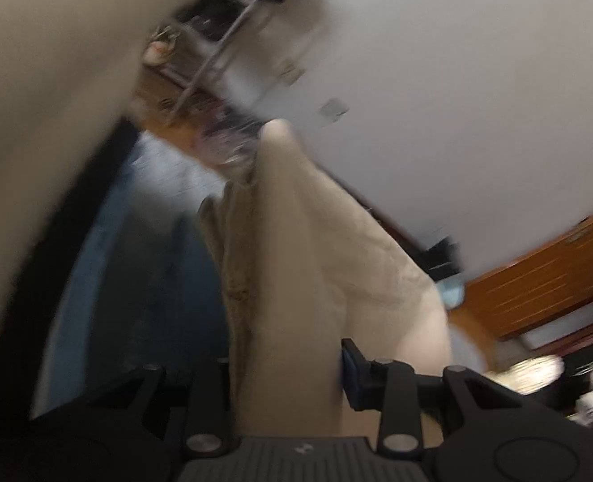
The depth of the spot at pixel (x=430, y=208) is 5.4 feet.
The estimated depth of the spot at pixel (x=262, y=39) from the camera is 4.2 feet.
The segment joining the orange-brown wooden board seen at (x=569, y=274) and the spot at pixel (x=246, y=90) has a length of 6.9 feet.
The depth of the white wall seen at (x=456, y=95) is 4.1 feet.
The white wall seen at (x=456, y=95) and the spot at pixel (x=394, y=33) are 1.3 feet apart.
